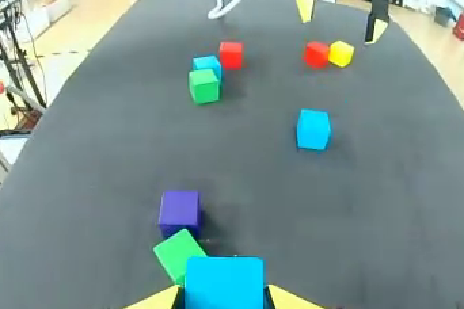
1. What's the minimum gripper opening that fits around the purple cube at (181, 205)? Give it in metres.
about 0.031 meters
2. Which is farther from the spot the photo was taken from, the blue cube at (223, 290) or the purple cube at (181, 205)?
the purple cube
3. Tell me the distance from the camera to the green cube at (175, 250). Give it in metres.
about 0.199 meters
